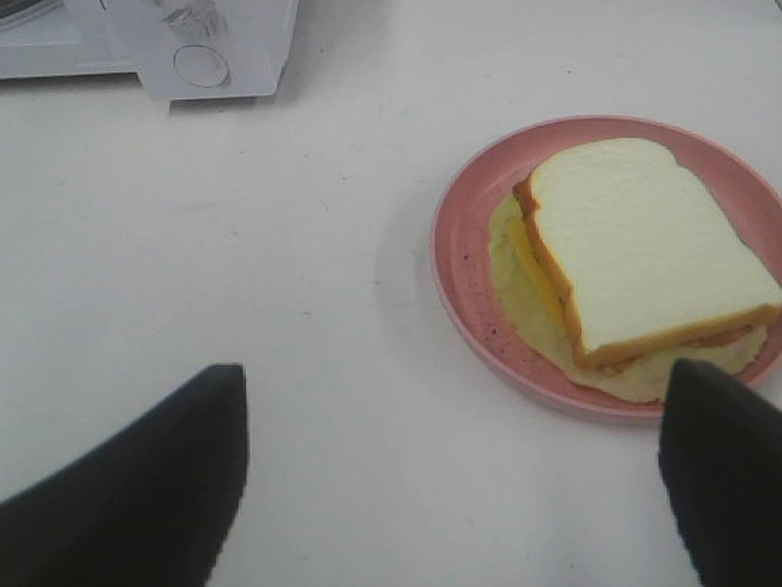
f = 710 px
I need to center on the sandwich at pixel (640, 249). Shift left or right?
right

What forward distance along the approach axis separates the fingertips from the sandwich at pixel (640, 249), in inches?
9.5in

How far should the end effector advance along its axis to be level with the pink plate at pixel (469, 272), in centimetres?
28.7cm

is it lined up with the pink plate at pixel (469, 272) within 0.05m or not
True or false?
false

